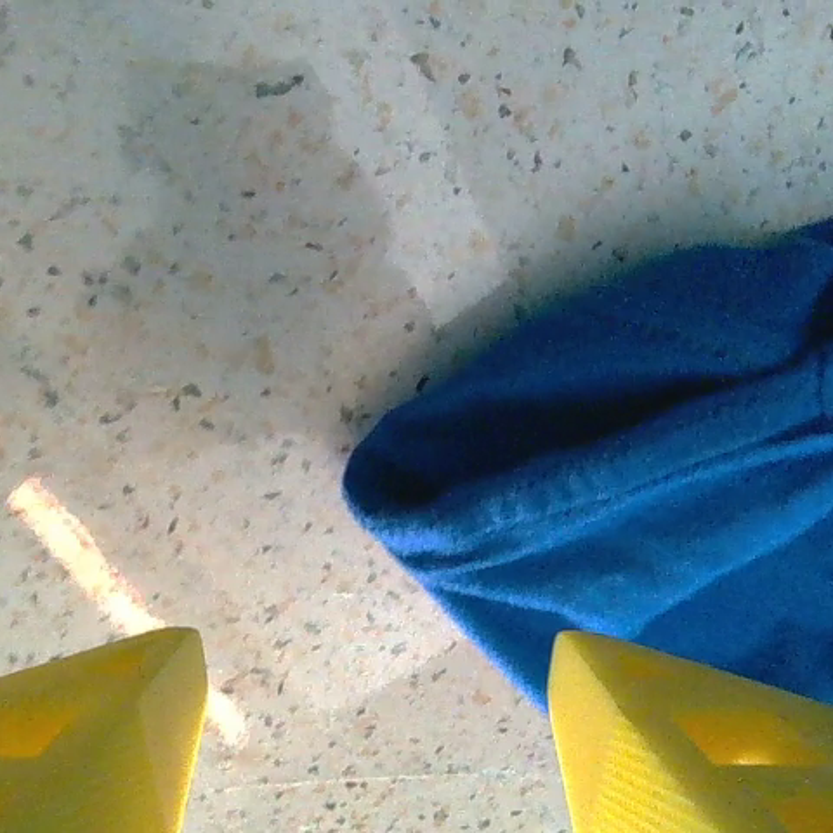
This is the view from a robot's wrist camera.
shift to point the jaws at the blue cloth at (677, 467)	Right 2.0 inches and up 0.6 inches.
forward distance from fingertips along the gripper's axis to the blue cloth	1.2 inches.
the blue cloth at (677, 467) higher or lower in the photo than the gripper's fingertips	Higher.
